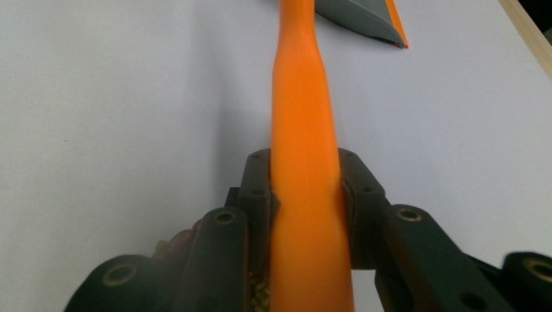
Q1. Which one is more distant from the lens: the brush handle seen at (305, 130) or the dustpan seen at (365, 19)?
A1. dustpan

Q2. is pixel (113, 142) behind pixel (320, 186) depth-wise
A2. Yes.

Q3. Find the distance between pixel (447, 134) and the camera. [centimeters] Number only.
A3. 21.3

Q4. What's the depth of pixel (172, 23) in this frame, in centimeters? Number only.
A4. 20.0

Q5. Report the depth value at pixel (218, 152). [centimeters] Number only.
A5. 15.8

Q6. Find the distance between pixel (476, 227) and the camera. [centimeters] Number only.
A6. 17.7

